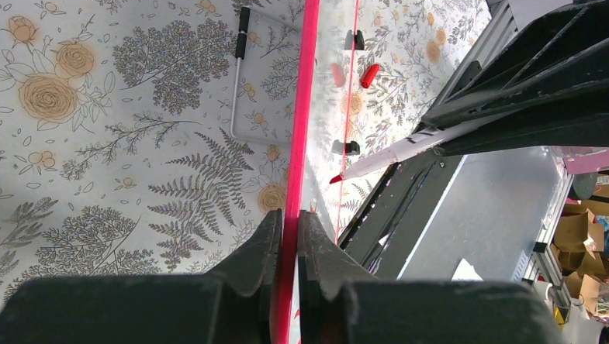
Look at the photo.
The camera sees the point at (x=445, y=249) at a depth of 608 mm.
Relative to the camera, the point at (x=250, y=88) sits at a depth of 384 mm.
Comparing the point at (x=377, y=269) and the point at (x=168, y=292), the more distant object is the point at (x=377, y=269).
